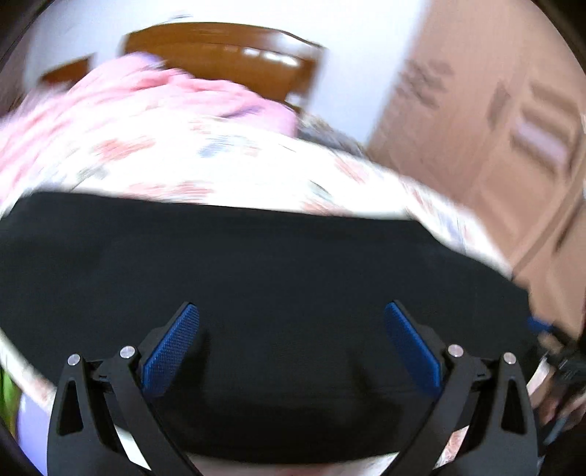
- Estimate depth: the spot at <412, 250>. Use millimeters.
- Approx. 272 mm.
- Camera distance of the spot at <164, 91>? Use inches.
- Approx. 30.8 in.
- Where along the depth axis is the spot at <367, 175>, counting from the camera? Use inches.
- Approx. 18.2 in.
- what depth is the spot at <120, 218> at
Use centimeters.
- Approx. 17.5 cm.
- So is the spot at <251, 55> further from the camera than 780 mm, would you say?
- Yes.
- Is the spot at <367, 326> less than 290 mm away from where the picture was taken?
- Yes.
